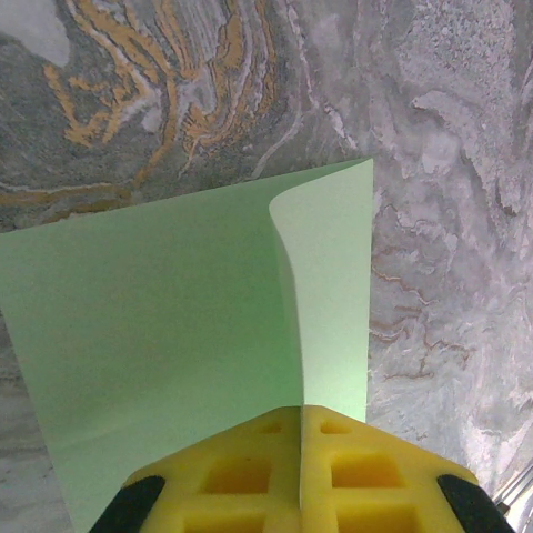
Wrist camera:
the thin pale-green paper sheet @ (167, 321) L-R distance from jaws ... Left by 1.1 inches.
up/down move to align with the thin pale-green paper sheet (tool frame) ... Up by 0.8 inches.
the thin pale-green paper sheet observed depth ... 3.8 inches.
